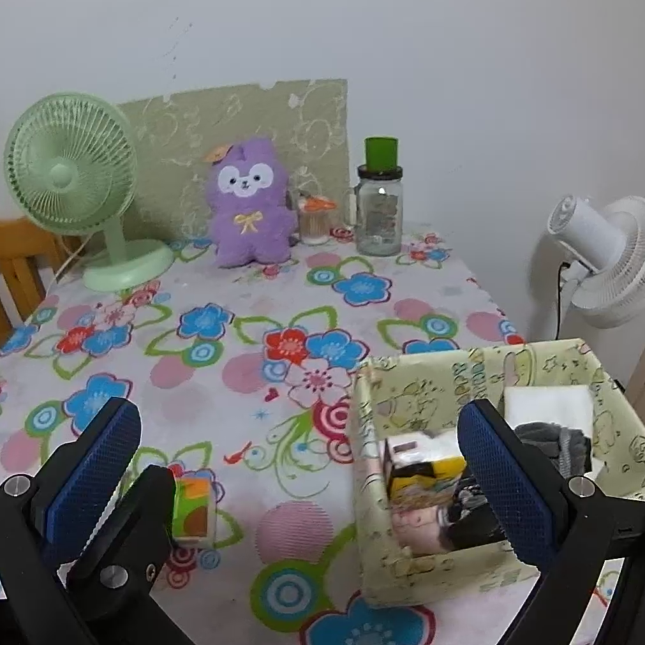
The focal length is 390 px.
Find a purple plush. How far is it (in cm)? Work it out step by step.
Pixel: (253, 224)
Endpoints: (210, 205), (285, 198)
Size in pixels = sqrt((285 - 210)^2 + (205 - 198)^2) = 75 px
Physical size ≈ 12.6 cm
Depth = focal length * physical size / size in pixels = 390 * 12.6 / 75 = 65.5 cm
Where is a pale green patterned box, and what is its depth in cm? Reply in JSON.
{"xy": [402, 393], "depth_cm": 28.0}
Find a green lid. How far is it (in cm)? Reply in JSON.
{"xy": [381, 148], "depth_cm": 56.1}
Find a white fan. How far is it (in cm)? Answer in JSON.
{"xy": [621, 247], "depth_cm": 57.3}
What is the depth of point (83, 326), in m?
0.511
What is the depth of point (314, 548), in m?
0.242
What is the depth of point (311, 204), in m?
0.640
